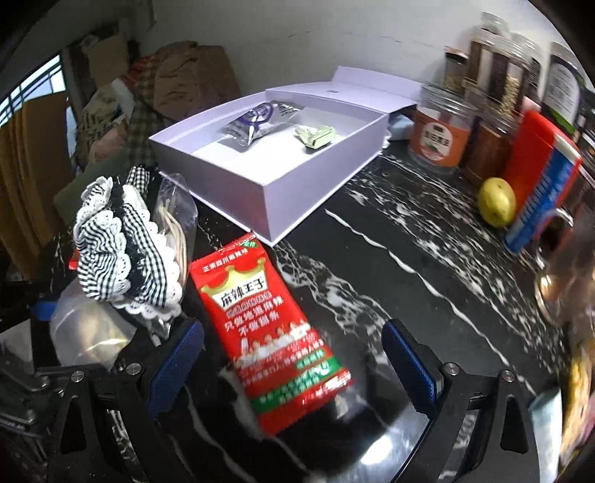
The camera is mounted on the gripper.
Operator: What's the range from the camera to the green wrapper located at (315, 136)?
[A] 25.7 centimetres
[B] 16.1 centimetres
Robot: [A] 25.7 centimetres
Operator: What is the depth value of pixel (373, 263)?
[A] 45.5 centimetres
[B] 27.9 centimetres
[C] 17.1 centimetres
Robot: [C] 17.1 centimetres
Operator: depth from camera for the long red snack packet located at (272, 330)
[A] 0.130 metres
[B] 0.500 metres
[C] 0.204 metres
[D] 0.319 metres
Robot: [A] 0.130 metres
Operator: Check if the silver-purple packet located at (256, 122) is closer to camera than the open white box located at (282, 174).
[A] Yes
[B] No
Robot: [B] No
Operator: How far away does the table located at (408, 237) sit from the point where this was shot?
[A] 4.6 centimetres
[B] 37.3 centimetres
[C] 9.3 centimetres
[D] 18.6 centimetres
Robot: [D] 18.6 centimetres
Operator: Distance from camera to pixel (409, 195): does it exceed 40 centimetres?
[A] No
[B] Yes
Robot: [A] No
